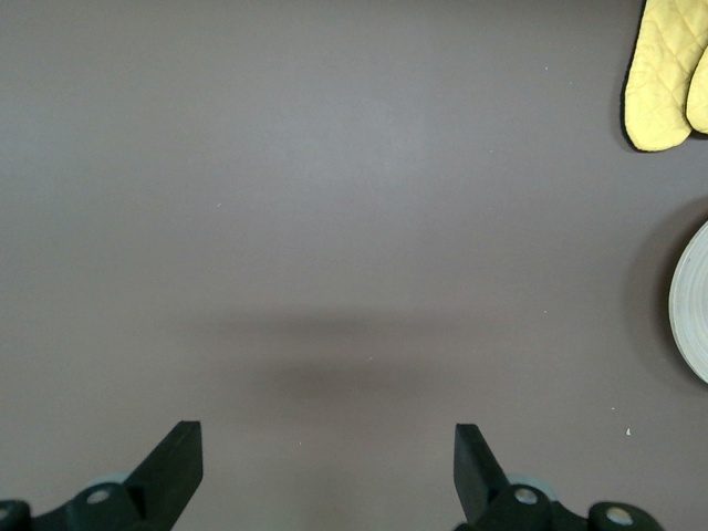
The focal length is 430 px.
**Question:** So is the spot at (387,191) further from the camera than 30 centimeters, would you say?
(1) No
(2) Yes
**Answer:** 2

